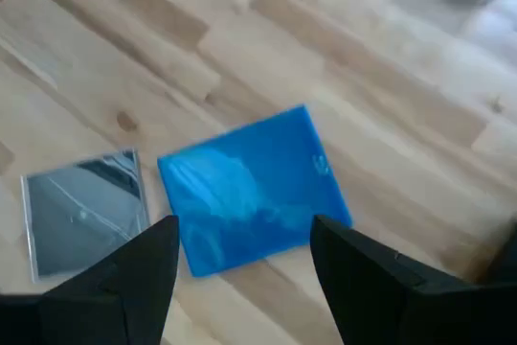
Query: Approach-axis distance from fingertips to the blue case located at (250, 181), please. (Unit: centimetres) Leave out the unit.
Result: 21.0
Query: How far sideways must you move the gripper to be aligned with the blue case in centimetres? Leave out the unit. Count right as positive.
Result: 2.6
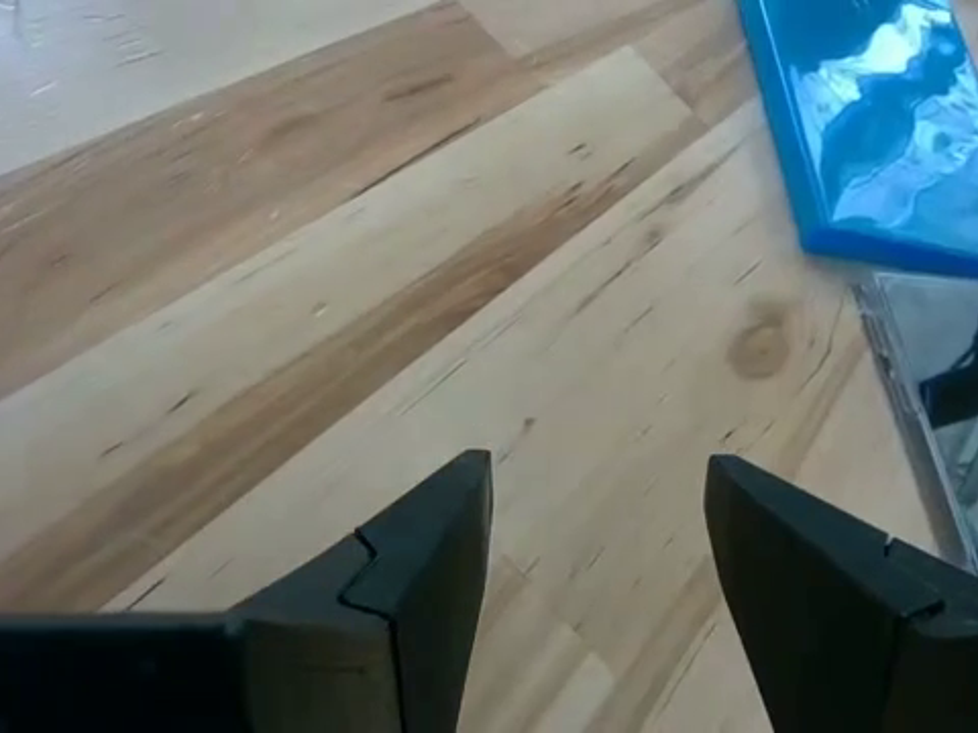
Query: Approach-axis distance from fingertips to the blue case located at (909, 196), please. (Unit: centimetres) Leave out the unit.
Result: 17.7
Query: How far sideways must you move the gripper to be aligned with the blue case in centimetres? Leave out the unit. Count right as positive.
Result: 13.4
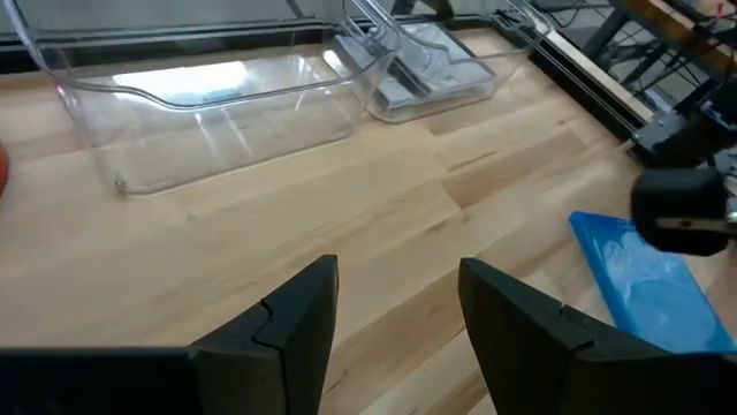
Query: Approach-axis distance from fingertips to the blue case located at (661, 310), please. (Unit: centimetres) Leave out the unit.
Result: 22.2
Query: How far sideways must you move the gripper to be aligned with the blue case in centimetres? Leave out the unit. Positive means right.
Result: 28.4
